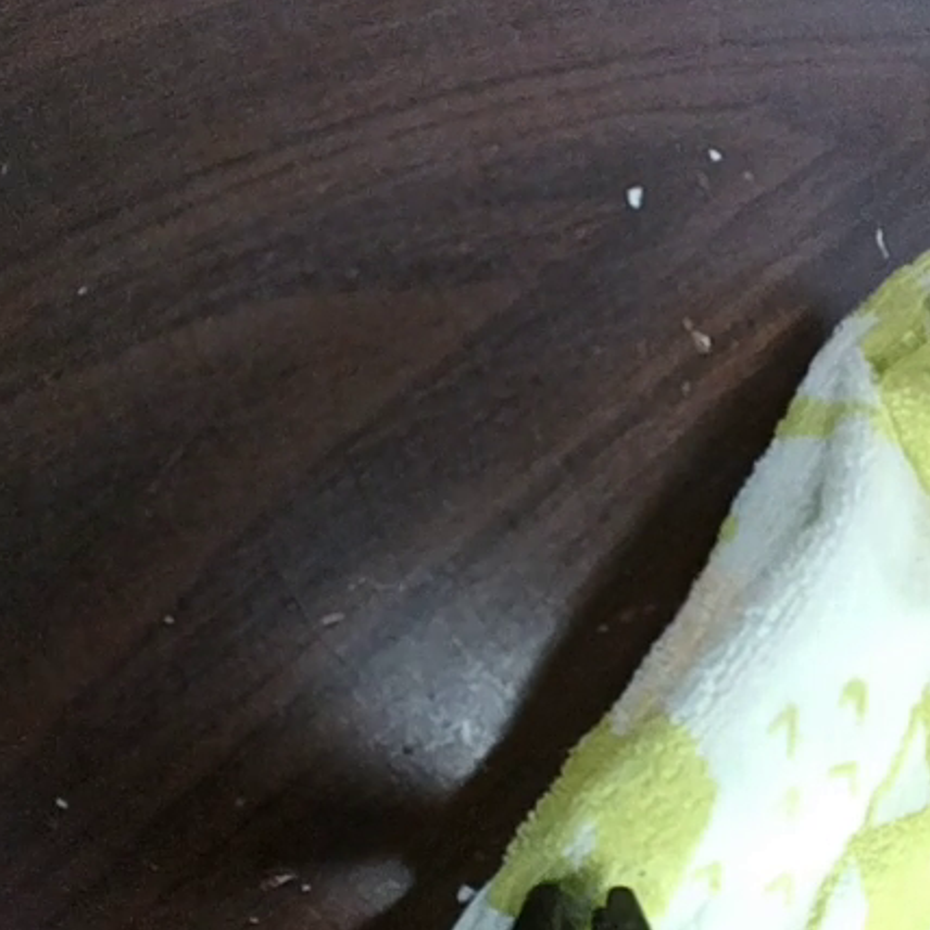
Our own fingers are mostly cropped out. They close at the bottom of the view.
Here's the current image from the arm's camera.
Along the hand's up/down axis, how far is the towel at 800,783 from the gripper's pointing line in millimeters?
Up: 4 mm.

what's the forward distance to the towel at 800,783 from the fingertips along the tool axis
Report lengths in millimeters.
22 mm.

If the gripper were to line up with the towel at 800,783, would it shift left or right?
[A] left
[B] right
[B]

